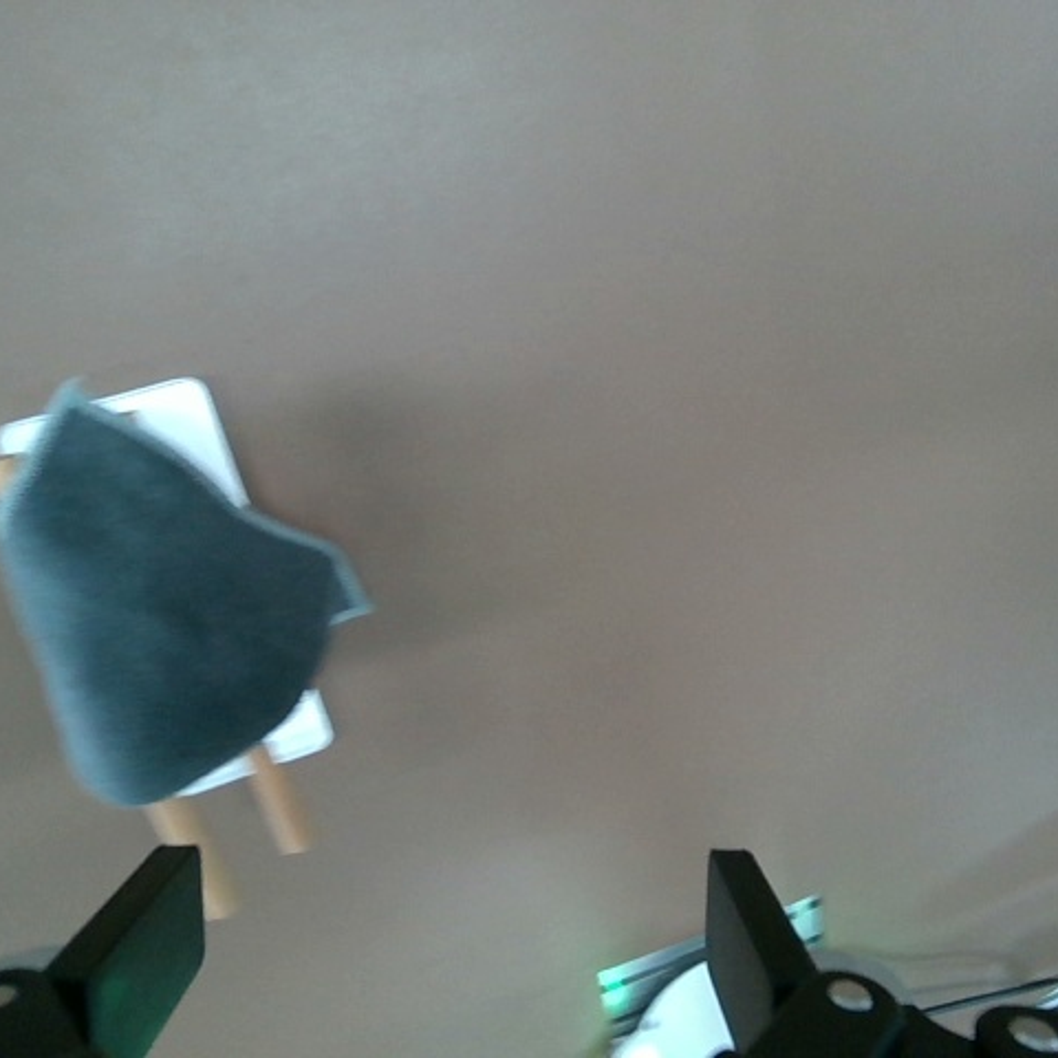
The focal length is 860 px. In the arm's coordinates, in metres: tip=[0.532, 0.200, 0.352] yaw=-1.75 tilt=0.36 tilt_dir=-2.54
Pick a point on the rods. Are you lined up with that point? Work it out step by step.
Rods: at (283, 805)
Where the gripper would land: (335, 449)
Gap right in the image ≈ -0.047 m
Gap up in the image ≈ -0.160 m
Image right, in the arm's axes = (cos(yaw), sin(yaw)) = (cos(-1.75), sin(-1.75)) = (-0.178, -0.984)
Image up, in the arm's axes = (-sin(yaw), cos(yaw)) = (0.984, -0.178)
Move = gap right · image right + gap up · image up = -0.047 · (-0.178, -0.984) + (-0.160) · (0.984, -0.178) = (-0.149, 0.075) m
New position = tip + move = (0.532, 0.200) + (-0.149, 0.075) = (0.383, 0.275) m
Length of the move = √((-0.149)² + 0.075²) = 0.167 m
Lined up (within 0.02 m)? 0.167 ≥ 0.02, so no
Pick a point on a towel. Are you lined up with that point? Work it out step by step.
Towel: at (157, 629)
Where the gripper would land: (335, 449)
Gap right in the image ≈ -0.087 m
Gap up in the image ≈ -0.042 m
Image right, in the arm's axes = (cos(yaw), sin(yaw)) = (cos(-1.75), sin(-1.75)) = (-0.178, -0.984)
Image up, in the arm's axes = (-sin(yaw), cos(yaw)) = (0.984, -0.178)
Move = gap right · image right + gap up · image up = -0.087 · (-0.178, -0.984) + (-0.042) · (0.984, -0.178) = (-0.026, 0.093) m
New position = tip + move = (0.532, 0.200) + (-0.026, 0.093) = (0.506, 0.293) m
Length of the move = √((-0.026)² + 0.093²) = 0.097 m
Lined up (within 0.02 m)? 0.097 ≥ 0.02, so no
